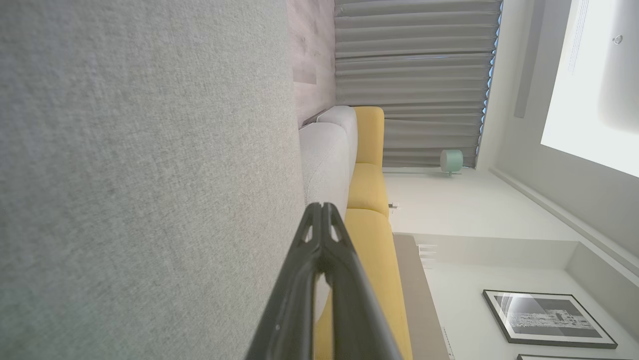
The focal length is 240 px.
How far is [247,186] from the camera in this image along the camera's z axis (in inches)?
8.83

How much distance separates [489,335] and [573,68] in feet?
8.456

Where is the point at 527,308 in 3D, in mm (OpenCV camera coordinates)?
(1359, 773, 1529)

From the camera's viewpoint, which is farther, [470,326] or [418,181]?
[418,181]

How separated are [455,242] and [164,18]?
87.92 inches

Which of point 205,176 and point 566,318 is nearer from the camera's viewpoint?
point 205,176

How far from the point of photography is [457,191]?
2774 mm

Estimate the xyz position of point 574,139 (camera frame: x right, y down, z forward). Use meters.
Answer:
(2.446, -0.492, 2.216)

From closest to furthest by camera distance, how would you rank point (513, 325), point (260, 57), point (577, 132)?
point (260, 57) < point (513, 325) < point (577, 132)

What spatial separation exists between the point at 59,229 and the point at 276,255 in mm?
224

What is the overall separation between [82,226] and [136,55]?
8.6 centimetres

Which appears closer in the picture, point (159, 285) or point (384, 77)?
point (159, 285)

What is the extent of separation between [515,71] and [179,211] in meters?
4.031

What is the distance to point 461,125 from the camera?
3343mm

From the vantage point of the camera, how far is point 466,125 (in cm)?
332.8

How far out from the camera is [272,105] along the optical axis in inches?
11.13

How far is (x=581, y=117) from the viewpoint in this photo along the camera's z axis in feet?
7.061

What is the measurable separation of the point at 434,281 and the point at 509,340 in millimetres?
566

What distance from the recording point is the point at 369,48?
10.580ft

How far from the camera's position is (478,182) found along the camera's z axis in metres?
2.988

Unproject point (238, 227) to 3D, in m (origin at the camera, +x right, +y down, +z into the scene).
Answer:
(-0.070, 0.032, 0.210)

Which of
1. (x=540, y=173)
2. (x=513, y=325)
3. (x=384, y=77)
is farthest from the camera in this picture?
(x=384, y=77)

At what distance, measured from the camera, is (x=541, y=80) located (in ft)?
8.237
